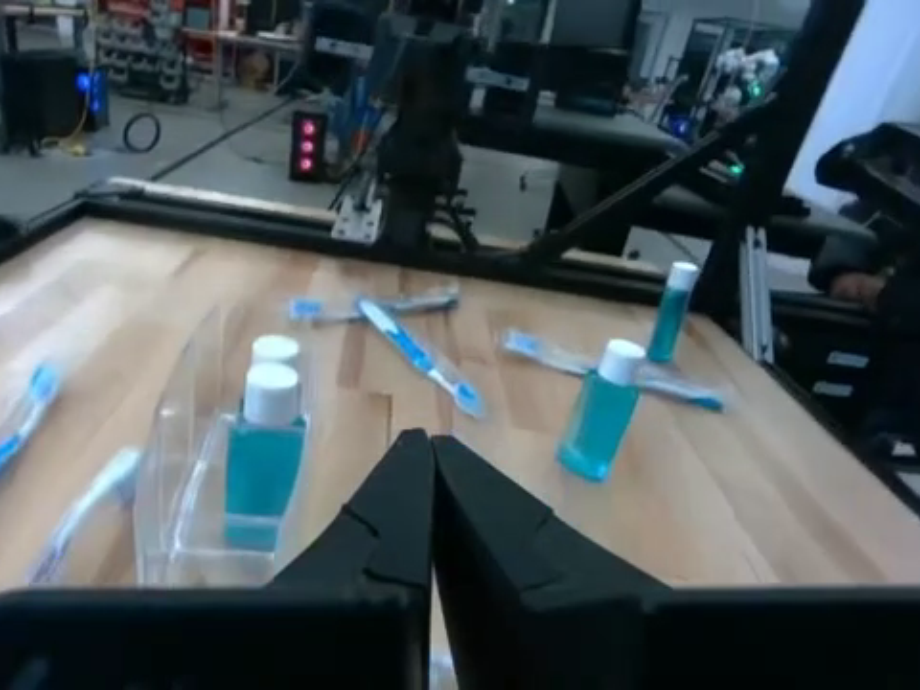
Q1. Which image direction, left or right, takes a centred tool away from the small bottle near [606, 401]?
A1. left

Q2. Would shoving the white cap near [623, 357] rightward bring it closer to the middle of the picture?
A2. no

